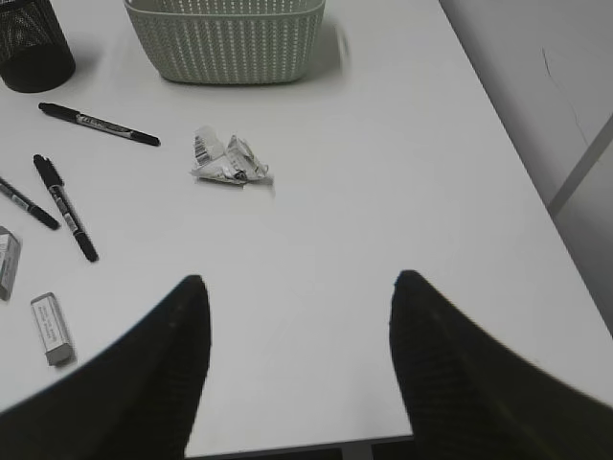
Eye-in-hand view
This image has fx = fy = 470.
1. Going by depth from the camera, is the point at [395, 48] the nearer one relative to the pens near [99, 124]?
No.
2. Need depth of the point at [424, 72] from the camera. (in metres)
~0.545 metres.
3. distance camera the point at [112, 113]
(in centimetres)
~49.0 centimetres.
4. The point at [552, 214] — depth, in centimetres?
~46.1 centimetres.
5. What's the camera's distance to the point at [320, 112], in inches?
~19.6 inches.
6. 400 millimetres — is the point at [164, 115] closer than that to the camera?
No.
